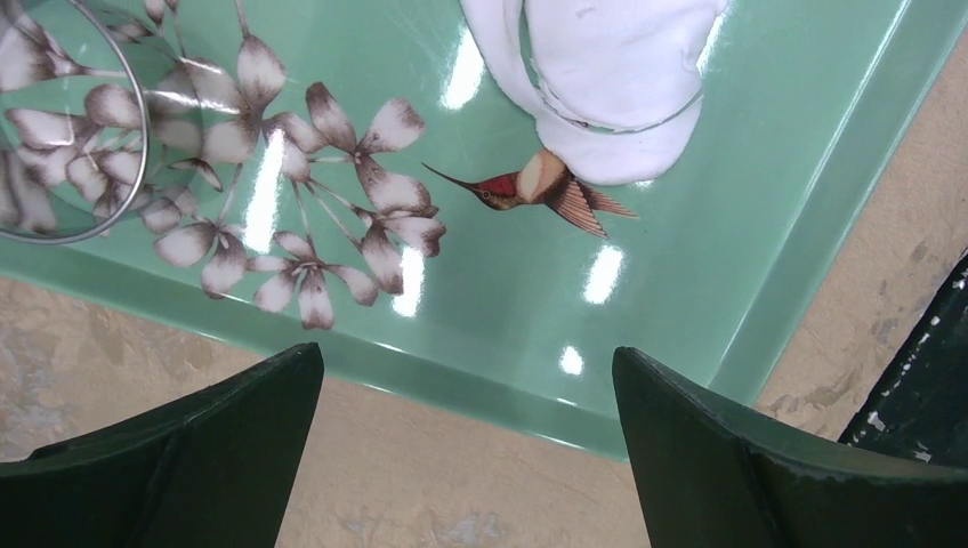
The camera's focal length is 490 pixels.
(1) After a 10 cm push forward along its pointing axis, is the end effector still shy of the green floral rectangular tray at 354,233? Return JSON.
Solution: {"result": false}
(2) In which direction and by how much should the end effector translate sideways to align with the green floral rectangular tray at 354,233, in cm? Return JSON. Use signs: + is right.
Solution: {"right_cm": -4.6}
